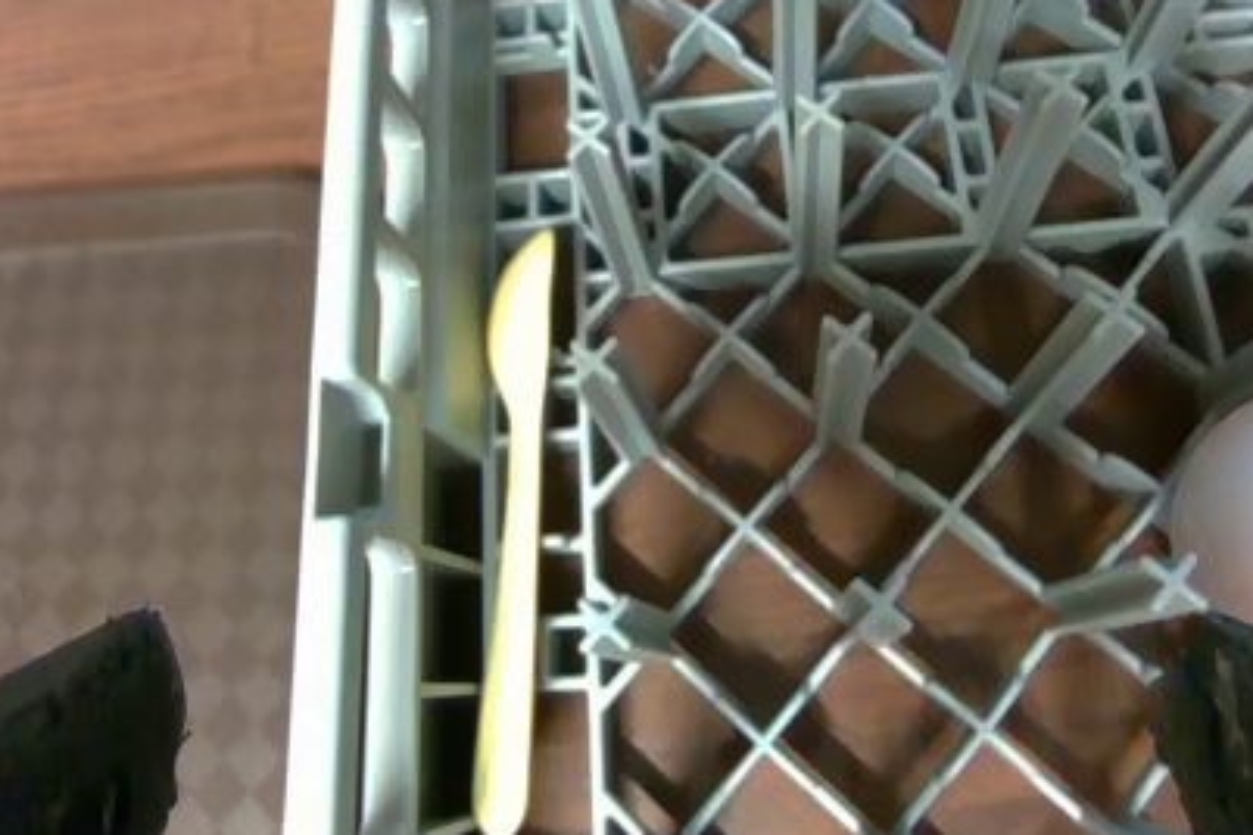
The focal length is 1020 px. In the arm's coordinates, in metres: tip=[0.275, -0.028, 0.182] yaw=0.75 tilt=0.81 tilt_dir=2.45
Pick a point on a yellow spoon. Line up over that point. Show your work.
Yellow spoon: at (522, 306)
Spot straight below the gripper: (754, 717)
Error right in the image: about -0.059 m
Error up in the image: about 0.105 m
Image right, in the arm's axes = (cos(yaw), sin(yaw)) = (cos(0.75), sin(0.75)) = (0.732, 0.682)
Image up, in the arm's axes = (-sin(yaw), cos(yaw)) = (-0.682, 0.732)
Move = error right * image right + error up * image up = -0.059 * (0.732, 0.682) + 0.105 * (-0.682, 0.732) = (-0.115, 0.037) m
Target = tip + move = (0.275, -0.028) + (-0.115, 0.037) = (0.160, 0.009) m
Distance to move = sqrt((-0.115)^2 + 0.037^2) = 0.121 m
Lined up before moving (within 0.02 m)? 0.121 >= 0.02, so no
